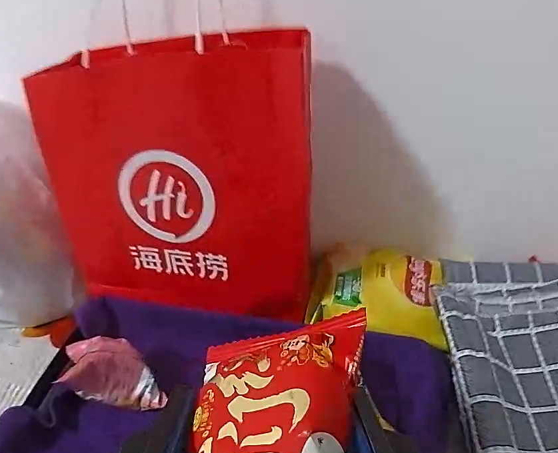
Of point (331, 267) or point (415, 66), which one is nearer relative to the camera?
point (415, 66)

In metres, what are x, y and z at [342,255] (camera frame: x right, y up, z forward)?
(0.066, -0.030, 0.427)

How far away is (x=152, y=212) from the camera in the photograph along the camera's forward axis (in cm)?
33.3

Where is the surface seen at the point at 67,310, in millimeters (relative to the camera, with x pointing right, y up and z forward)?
(-239, -88, 412)

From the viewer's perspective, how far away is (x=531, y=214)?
404mm

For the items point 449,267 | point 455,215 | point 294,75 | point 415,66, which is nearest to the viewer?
point 294,75

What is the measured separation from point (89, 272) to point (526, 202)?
0.473m

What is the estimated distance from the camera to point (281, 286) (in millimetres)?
349

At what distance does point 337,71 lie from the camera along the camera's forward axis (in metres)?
0.363

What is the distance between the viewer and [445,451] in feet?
0.804

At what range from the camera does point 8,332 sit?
1.288ft

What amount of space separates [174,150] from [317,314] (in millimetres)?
196

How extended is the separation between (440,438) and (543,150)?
0.308m

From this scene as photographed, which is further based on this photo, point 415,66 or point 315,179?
point 315,179

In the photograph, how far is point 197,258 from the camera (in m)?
0.350

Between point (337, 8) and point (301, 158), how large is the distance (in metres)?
0.162

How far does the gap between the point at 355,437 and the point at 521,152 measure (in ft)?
1.280

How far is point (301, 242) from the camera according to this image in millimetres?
323

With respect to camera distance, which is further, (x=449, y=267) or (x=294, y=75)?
(x=449, y=267)

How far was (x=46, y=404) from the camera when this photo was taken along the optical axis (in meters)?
0.284

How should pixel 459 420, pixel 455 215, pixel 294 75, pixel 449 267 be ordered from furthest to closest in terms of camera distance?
pixel 455 215
pixel 449 267
pixel 459 420
pixel 294 75

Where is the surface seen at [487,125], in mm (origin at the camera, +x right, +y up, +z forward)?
(206, 107, 365)

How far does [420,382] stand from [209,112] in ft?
0.868
